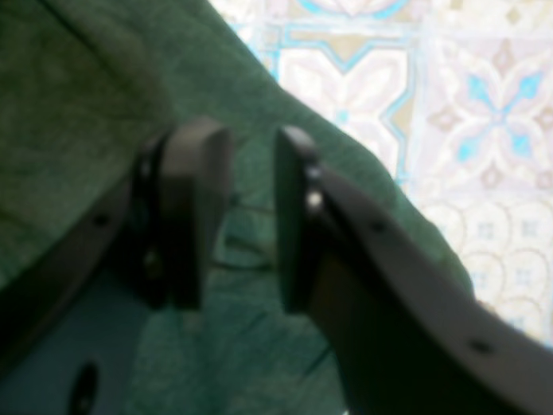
Input: Pixel (x=83, y=112) and pixel (x=336, y=61): distance (centimeters)? Leave out the unit.
Output: 11.9
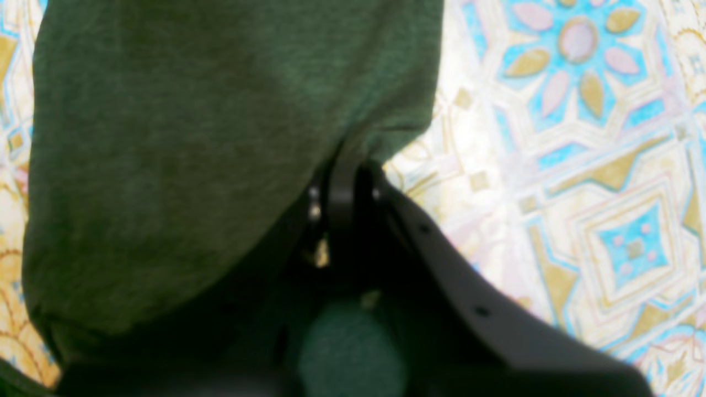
Input: Pixel (x=289, y=95) and pixel (x=638, y=318): distance (centimeters)? Leave out the unit.
Output: 17.1
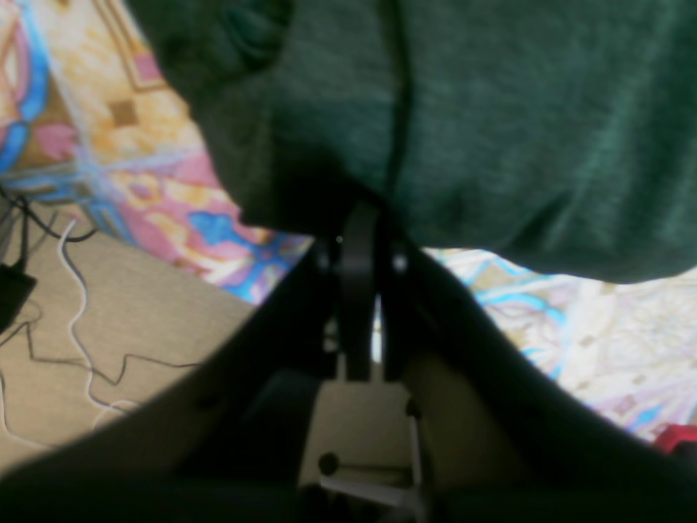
Input: Pixel (x=129, y=134) and pixel (x=247, y=278): distance (centimeters)? Leave out the unit.
Output: 6.3
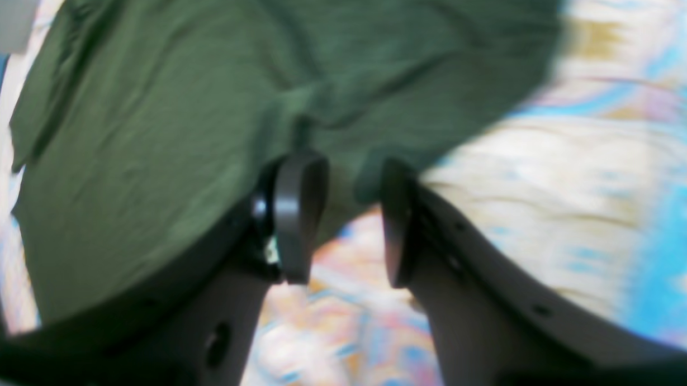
Input: Pixel (x=665, y=181) and pixel (x=395, y=75): distance (centimeters)? Leave out the unit.
Output: 10.5
